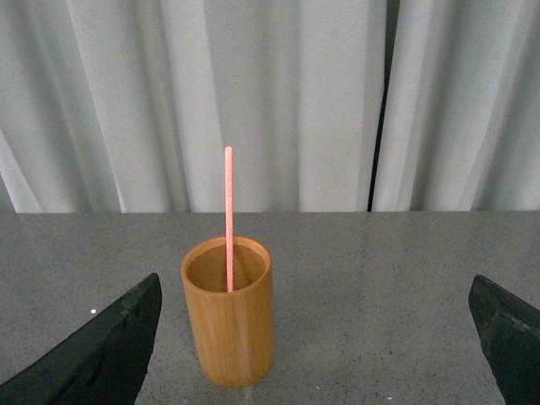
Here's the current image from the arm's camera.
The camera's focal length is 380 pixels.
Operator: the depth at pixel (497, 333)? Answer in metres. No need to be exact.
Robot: ~0.09 metres
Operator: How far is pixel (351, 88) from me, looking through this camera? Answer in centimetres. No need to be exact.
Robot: ~53 centimetres
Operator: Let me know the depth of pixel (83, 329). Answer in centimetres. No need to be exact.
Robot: ~8 centimetres
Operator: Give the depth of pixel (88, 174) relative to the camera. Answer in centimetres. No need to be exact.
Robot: ~70 centimetres
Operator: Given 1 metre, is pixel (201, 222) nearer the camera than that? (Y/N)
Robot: Y
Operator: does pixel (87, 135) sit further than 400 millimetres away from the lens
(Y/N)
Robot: Y
